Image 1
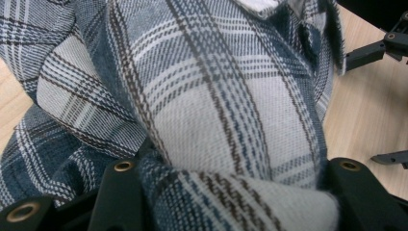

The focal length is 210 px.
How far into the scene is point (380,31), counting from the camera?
roughly 27.8 centimetres
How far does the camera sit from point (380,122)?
roughly 21.3 centimetres
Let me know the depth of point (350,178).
roughly 7.0 centimetres
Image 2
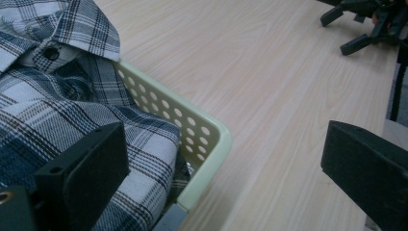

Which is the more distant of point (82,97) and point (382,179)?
point (82,97)
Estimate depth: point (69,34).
roughly 18.2 centimetres
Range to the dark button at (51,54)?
roughly 18.3 centimetres
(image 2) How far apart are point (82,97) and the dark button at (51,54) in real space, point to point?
roughly 4.4 centimetres
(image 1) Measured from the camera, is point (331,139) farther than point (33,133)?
yep
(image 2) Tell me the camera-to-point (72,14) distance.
roughly 18.5 centimetres
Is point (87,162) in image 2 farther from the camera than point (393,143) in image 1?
nope
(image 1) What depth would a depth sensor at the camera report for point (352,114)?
roughly 20.9 centimetres
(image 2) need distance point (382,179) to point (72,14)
roughly 23.8 centimetres
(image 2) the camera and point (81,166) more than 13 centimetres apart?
nope
